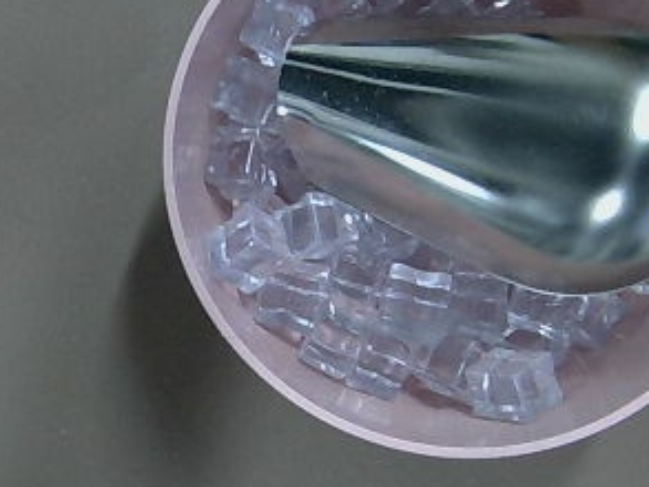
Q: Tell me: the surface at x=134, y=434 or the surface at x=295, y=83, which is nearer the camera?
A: surface at x=295, y=83
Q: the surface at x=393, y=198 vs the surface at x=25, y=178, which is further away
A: surface at x=25, y=178
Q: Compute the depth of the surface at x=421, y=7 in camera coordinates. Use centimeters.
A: 39.9
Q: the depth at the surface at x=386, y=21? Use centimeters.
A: 36.8
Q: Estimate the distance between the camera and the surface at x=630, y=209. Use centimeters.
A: 33.8
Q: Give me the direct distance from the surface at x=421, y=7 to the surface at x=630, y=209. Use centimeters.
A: 11.5
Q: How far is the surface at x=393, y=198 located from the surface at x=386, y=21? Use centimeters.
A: 6.2
